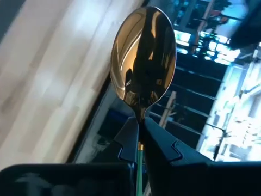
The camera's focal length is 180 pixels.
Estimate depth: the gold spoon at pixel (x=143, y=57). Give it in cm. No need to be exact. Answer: 10 centimetres
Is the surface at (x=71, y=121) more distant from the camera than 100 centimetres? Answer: no
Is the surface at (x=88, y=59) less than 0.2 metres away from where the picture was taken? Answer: no
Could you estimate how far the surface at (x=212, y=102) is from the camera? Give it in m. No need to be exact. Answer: 3.34 metres
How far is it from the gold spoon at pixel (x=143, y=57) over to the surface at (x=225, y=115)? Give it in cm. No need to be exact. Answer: 376 centimetres
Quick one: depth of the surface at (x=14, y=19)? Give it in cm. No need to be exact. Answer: 21 centimetres
